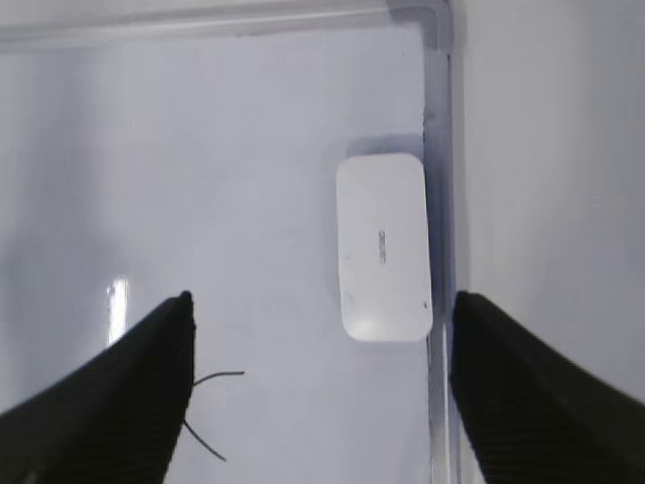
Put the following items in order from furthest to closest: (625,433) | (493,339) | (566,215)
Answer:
(566,215) > (493,339) > (625,433)

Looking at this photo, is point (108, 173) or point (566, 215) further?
point (108, 173)

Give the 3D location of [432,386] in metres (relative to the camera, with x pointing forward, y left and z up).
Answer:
(0.354, -0.077, -0.116)

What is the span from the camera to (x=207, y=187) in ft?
1.286

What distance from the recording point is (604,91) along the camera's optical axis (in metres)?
0.352

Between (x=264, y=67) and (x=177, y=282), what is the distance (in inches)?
7.21

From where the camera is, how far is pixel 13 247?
0.418 meters

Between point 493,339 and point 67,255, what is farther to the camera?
point 67,255

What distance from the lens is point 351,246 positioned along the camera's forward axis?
348mm

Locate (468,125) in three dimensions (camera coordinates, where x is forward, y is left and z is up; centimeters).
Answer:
(36.6, -10.6, 7.2)

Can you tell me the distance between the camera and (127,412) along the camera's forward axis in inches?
3.20

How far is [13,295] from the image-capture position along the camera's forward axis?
0.416 m

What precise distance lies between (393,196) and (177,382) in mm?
259

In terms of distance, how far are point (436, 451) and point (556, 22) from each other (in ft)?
1.035

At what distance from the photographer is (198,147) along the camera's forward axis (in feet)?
1.297

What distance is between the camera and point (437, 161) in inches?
14.39

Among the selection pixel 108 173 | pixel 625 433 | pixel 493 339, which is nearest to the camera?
pixel 625 433

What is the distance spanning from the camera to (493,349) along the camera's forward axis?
9.6 cm

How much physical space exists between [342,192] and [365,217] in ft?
0.082

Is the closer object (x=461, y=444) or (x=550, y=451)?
(x=550, y=451)

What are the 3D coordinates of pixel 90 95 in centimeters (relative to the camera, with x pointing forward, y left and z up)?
(41.4, 19.5, 10.7)

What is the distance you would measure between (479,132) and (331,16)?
144mm

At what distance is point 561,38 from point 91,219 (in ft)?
1.268
